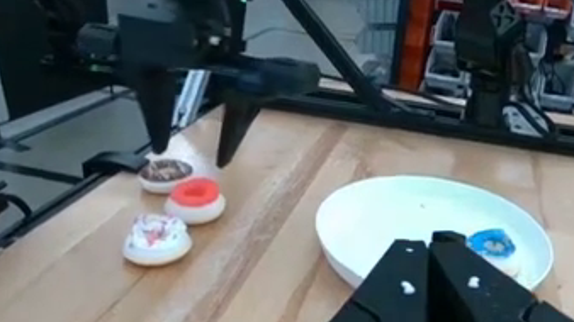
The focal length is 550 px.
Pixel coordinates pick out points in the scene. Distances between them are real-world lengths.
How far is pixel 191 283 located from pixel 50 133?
2730 millimetres

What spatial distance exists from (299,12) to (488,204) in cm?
34.5

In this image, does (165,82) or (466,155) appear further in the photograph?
(466,155)

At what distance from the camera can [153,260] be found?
0.420 meters

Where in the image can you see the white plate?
[386,227]

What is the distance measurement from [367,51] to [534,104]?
6.848ft

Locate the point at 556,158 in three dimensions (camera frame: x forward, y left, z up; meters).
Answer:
(0.638, -0.329, 0.003)

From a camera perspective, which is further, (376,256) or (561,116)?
(561,116)

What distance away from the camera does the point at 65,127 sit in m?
2.958

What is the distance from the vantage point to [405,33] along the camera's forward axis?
2540 millimetres

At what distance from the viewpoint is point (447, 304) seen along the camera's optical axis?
8.2 centimetres

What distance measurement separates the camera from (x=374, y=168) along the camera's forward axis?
1.938ft

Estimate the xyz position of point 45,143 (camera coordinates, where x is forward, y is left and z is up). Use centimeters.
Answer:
(279.8, 111.5, 8.4)

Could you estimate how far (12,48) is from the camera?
272.0 cm

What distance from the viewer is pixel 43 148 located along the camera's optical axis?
2.738 metres

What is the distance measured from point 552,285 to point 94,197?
391mm

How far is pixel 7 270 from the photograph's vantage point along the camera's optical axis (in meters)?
0.417

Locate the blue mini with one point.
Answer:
[493,244]

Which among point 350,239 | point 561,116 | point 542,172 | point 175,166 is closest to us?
point 350,239
